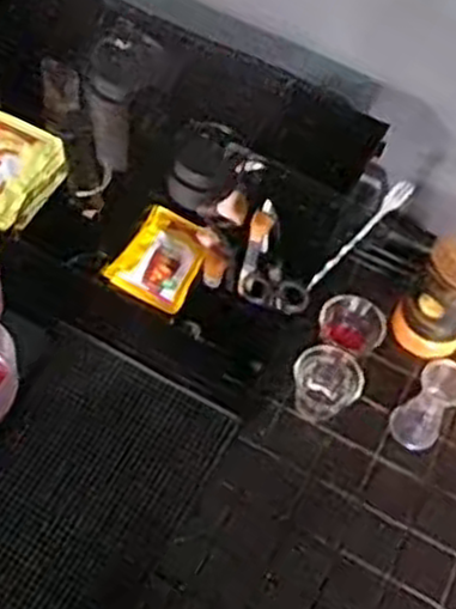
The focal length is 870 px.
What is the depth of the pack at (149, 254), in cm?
84.0
